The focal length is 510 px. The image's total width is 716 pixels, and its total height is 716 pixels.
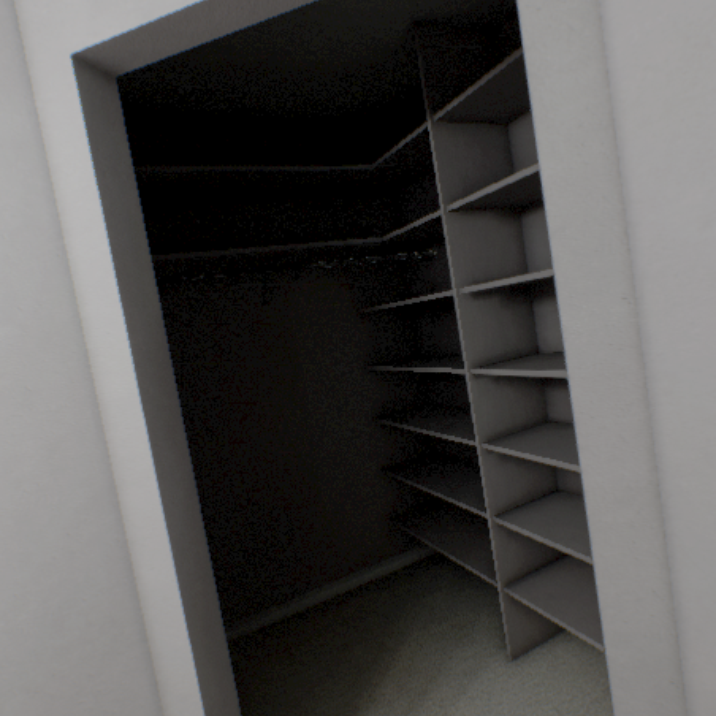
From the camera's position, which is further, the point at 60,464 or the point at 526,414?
the point at 526,414

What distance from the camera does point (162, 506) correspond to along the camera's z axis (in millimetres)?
1184

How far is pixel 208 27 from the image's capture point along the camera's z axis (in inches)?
42.5

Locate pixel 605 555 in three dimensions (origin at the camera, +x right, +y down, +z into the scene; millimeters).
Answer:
(433, 343, 855)

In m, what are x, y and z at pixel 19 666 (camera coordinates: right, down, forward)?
(-0.73, 0.67, 1.15)

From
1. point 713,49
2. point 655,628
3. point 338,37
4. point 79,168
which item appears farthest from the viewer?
point 338,37

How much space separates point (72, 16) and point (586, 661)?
2555 millimetres

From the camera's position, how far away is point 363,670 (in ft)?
7.02

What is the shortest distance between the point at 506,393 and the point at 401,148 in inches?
43.7

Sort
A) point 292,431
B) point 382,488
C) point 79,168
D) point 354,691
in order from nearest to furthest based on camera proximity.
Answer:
point 79,168 < point 354,691 < point 292,431 < point 382,488

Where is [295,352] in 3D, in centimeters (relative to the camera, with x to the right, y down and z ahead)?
(-32, -3, 269)

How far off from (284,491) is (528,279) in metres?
1.71

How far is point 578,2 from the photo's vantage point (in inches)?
30.2

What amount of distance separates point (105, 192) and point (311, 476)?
189 cm

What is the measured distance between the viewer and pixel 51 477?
1.17 meters

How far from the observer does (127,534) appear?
123 centimetres

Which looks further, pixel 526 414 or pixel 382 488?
pixel 382 488

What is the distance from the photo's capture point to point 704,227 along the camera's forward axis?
68cm

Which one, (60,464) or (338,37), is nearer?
(60,464)

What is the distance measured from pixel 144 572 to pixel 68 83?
1.10 m

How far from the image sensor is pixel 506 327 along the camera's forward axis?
2009 millimetres

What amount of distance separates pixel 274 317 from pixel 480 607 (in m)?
1.76

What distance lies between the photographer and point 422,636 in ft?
7.51
